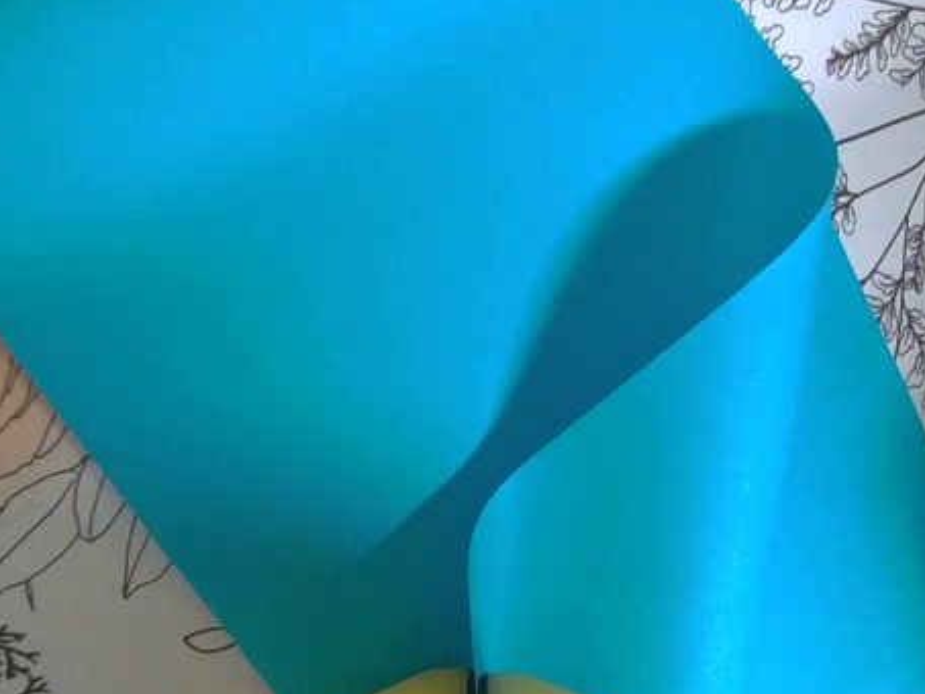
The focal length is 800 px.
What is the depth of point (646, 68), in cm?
10.1
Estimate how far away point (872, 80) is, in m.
0.114
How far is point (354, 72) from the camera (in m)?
0.089
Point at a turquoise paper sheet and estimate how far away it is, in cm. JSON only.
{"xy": [325, 219], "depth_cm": 8.9}
